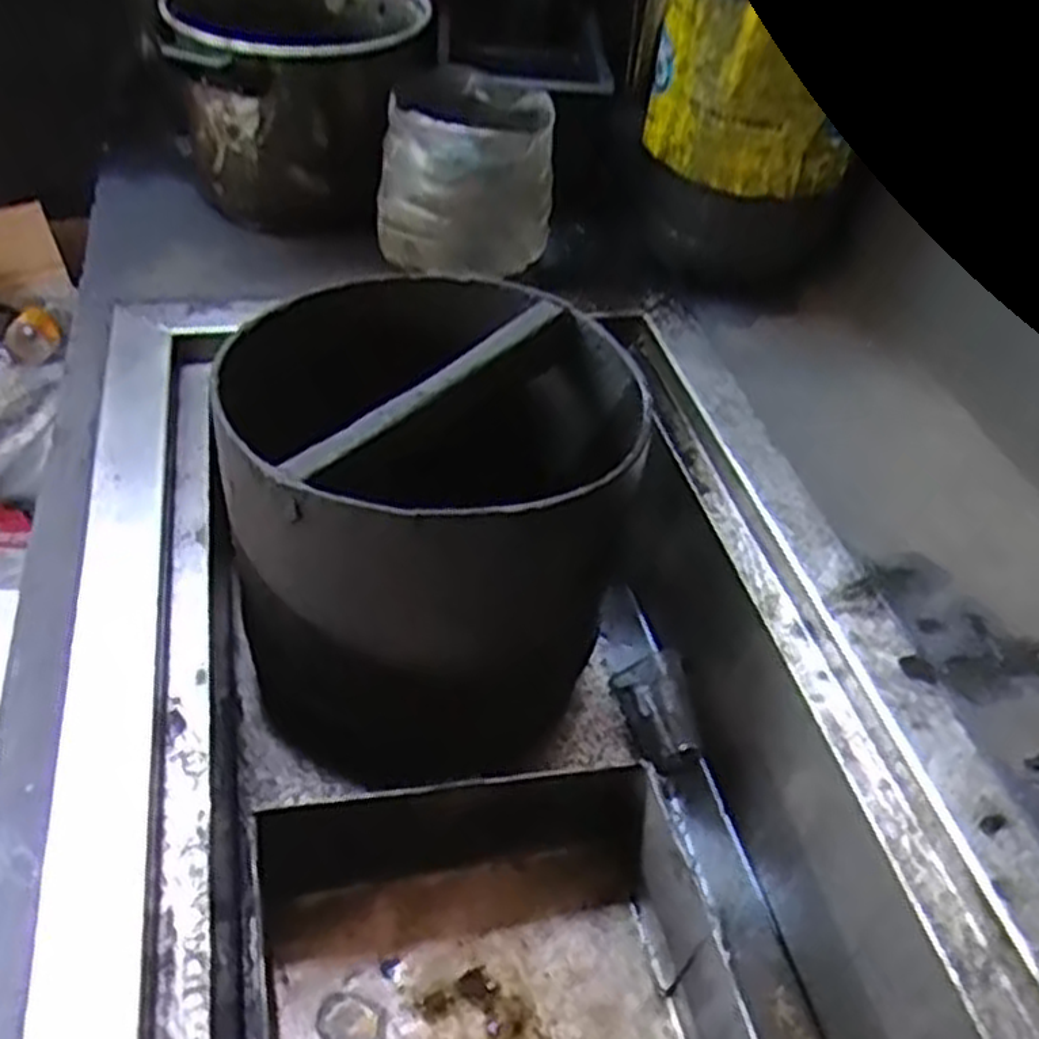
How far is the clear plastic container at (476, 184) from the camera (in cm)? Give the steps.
Endpoints: (464, 66), (464, 275)
Actual size ≈ 19.9 cm
Size in the image = 275 - 66 = 209 px
Focal length ≈ 970 px
Distance from the camera = focal length · actual size / size in the image = 970 · 19.9 / 209 = 92.4 cm
